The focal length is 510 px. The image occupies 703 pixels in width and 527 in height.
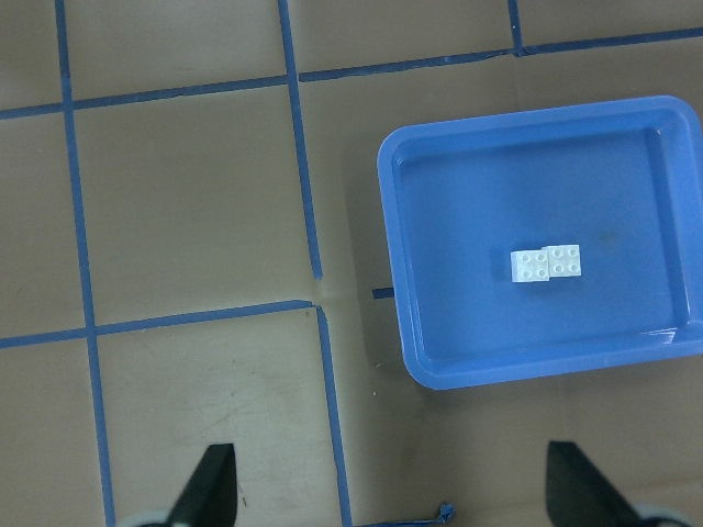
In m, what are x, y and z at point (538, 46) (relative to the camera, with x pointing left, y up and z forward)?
(-0.198, 0.234, 0.550)

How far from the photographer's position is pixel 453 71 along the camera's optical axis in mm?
547

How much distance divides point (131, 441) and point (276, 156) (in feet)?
1.090

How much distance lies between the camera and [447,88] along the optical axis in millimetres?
546

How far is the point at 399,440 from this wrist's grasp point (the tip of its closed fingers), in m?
0.388

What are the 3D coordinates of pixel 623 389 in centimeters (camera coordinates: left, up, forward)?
(-28.0, -13.3, 53.3)

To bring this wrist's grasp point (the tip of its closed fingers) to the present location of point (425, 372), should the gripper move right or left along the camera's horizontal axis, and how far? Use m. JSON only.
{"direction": "right", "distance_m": 0.056}

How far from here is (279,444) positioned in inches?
20.63

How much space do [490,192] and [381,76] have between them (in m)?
0.171

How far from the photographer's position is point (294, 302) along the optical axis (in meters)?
0.532

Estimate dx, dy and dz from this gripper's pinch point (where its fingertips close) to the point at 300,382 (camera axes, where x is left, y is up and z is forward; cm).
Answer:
(7.0, -6.6, 36.7)

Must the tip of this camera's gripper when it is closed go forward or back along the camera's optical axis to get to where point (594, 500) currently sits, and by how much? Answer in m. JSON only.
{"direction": "back", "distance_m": 0.044}

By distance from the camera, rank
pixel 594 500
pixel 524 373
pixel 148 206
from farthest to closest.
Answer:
pixel 148 206
pixel 524 373
pixel 594 500

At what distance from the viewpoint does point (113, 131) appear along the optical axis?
21.17 inches

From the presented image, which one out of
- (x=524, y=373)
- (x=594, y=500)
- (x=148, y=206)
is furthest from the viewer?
(x=148, y=206)

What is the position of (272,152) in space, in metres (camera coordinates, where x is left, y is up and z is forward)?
(0.088, 0.117, 0.539)

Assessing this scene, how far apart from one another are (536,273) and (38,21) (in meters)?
0.590

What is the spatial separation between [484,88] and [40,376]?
0.557m

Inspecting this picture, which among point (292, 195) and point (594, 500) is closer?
point (594, 500)

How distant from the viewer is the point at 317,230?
21.10 inches

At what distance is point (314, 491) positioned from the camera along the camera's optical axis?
0.522 m

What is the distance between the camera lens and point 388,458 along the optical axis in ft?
1.723

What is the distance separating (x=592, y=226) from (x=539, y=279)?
0.287ft

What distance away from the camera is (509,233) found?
0.538 metres

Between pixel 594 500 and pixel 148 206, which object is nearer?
pixel 594 500

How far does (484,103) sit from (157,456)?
0.505m
